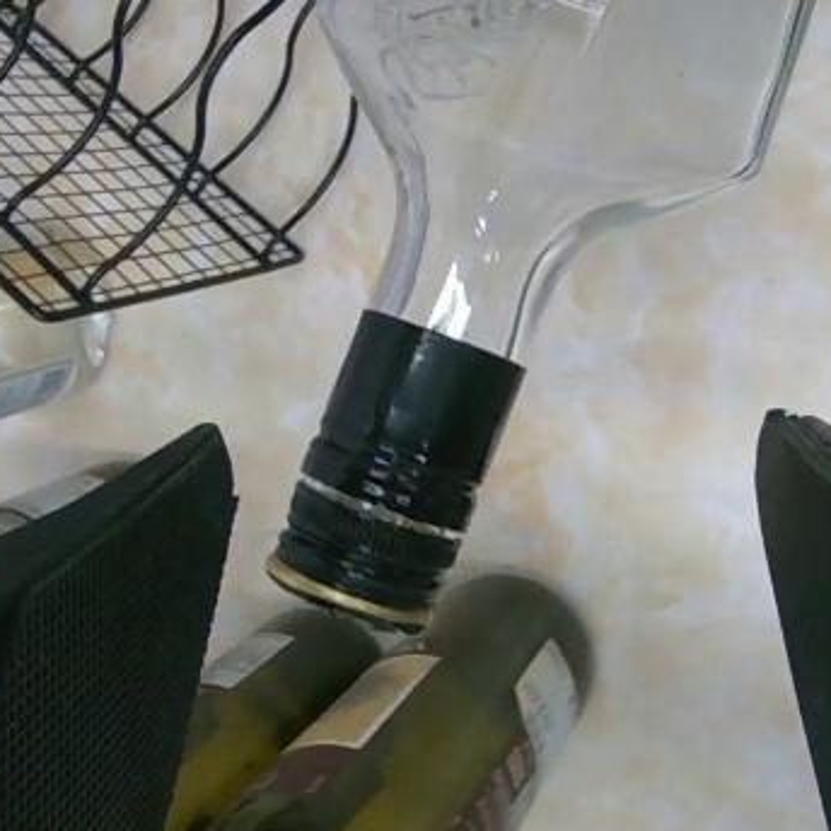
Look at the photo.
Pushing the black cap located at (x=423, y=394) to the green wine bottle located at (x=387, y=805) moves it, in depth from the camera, farther
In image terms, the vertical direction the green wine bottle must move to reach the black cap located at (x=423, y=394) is up.
